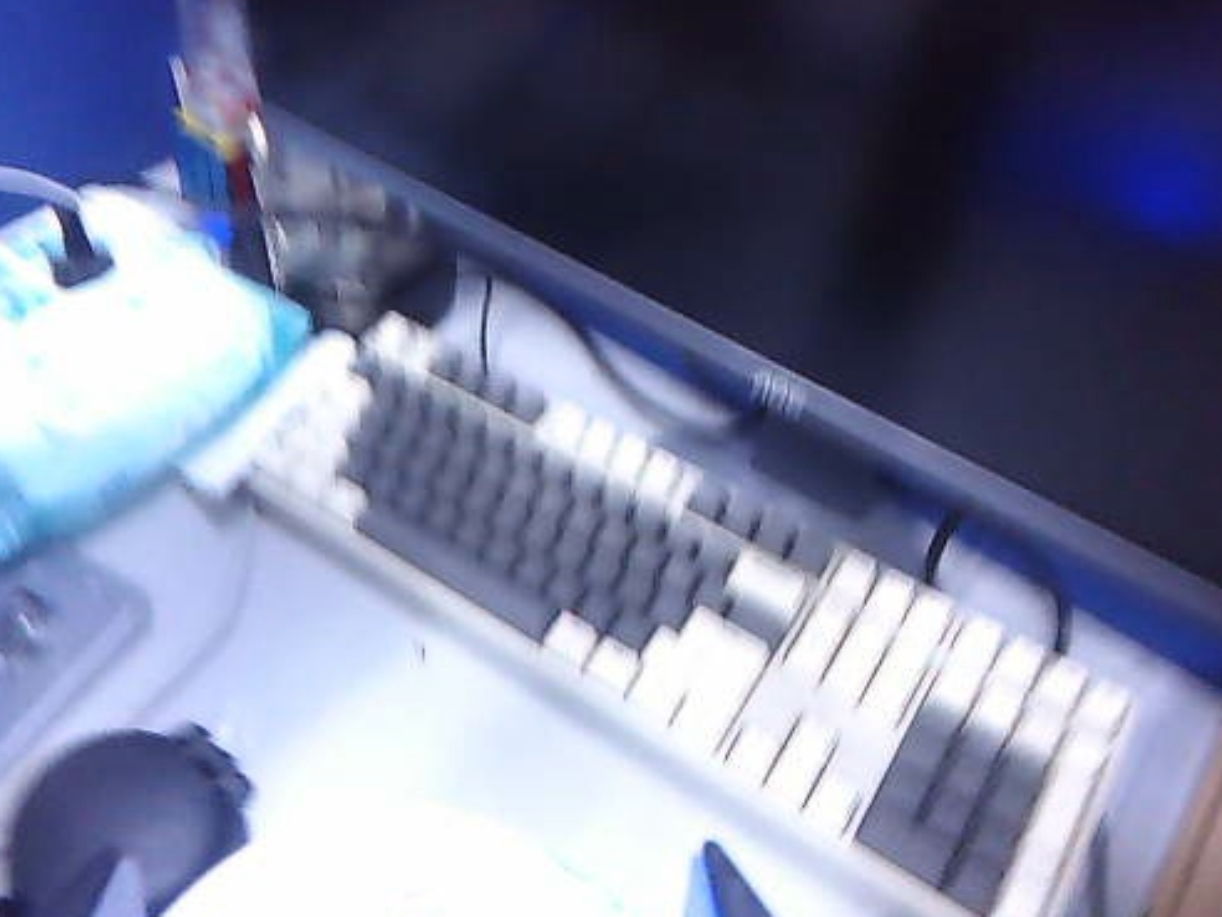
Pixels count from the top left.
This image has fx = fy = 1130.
The true length of the keyboard at (937, 751), not its pixel size, is 465 millimetres.
The width of the keyboard at (937, 751) is 137 millimetres.
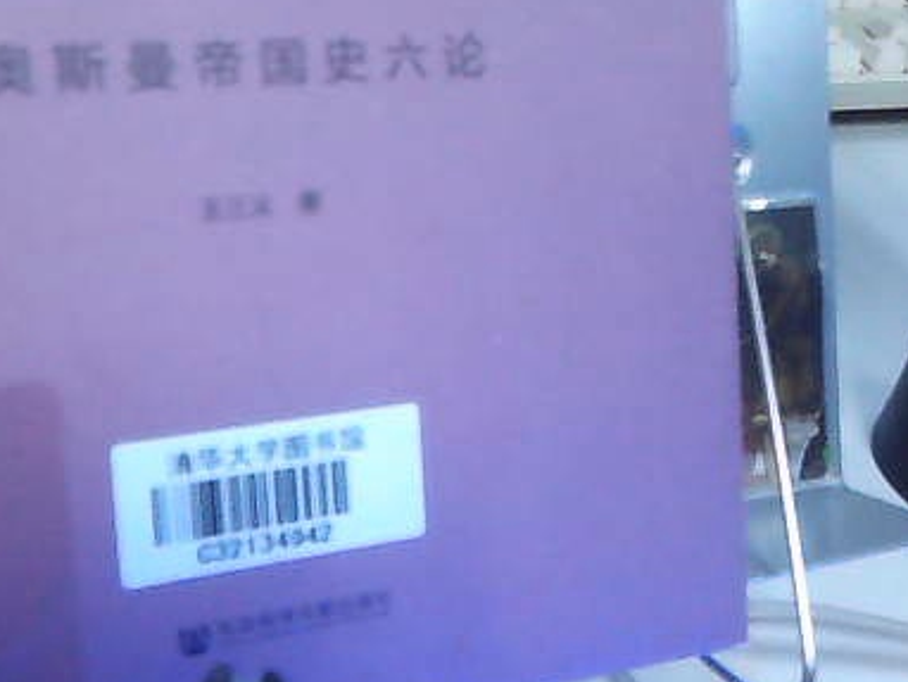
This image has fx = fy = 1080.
The true length of the barcode sticker, not its pixel size, is 42 millimetres.
The width of the barcode sticker is 19 millimetres.
